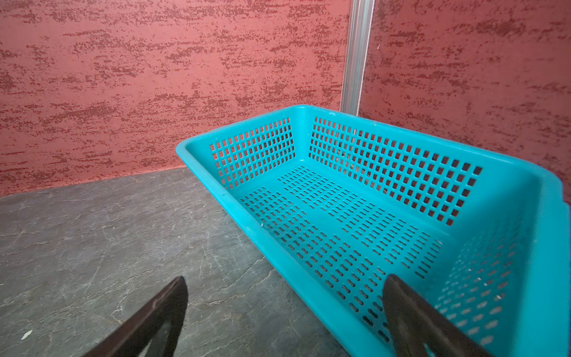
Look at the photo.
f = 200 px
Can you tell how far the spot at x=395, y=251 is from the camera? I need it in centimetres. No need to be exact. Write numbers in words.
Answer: twenty-four centimetres
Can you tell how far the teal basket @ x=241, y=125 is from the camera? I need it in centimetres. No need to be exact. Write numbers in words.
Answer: thirty-three centimetres
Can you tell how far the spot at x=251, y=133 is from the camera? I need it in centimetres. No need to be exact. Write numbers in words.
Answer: thirty-five centimetres
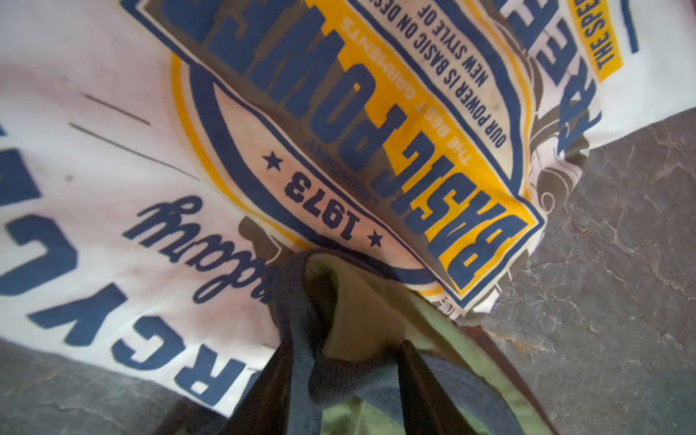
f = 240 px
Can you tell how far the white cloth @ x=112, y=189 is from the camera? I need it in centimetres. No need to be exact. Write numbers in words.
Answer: eight centimetres
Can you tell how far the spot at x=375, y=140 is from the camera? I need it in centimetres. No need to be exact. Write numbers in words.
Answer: ten centimetres
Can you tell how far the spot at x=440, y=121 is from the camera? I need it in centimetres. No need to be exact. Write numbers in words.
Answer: ten centimetres
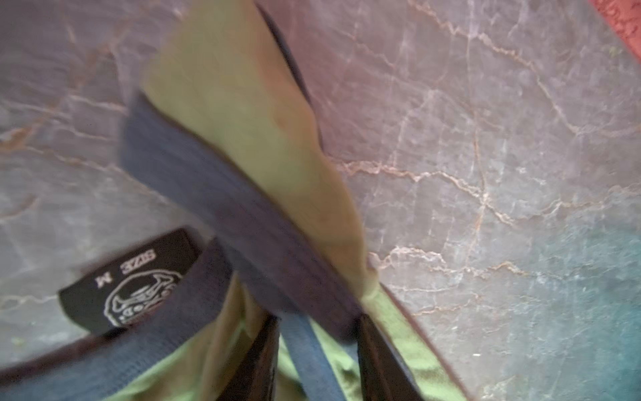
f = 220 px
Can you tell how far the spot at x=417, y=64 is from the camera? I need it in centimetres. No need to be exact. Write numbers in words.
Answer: ten centimetres
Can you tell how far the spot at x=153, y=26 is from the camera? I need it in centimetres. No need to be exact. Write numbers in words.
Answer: seven centimetres
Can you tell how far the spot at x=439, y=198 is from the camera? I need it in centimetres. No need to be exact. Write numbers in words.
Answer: twelve centimetres
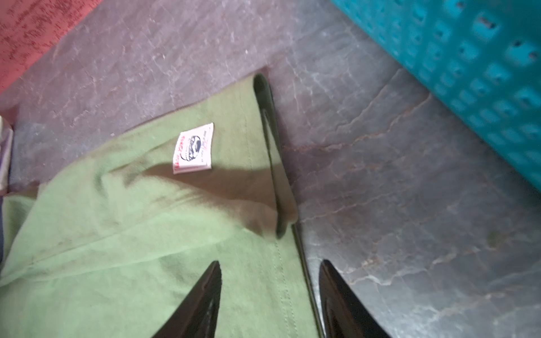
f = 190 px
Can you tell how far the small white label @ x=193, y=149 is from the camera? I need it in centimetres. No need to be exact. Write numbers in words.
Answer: seventeen centimetres
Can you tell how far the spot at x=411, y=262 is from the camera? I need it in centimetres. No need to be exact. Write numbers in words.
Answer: eleven centimetres
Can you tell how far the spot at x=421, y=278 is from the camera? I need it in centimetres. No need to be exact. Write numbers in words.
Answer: eleven centimetres
